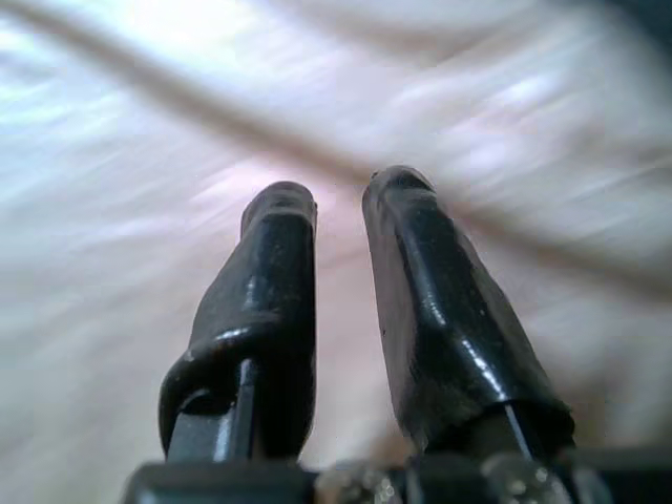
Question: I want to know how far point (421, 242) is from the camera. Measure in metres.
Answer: 0.065 metres

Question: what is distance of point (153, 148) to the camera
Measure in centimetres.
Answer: 18.1 centimetres

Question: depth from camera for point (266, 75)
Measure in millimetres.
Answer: 185 millimetres

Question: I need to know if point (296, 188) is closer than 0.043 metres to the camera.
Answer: No

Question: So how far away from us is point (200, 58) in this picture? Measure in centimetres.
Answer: 18.7 centimetres

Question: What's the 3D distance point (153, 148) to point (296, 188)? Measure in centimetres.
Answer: 10.7 centimetres

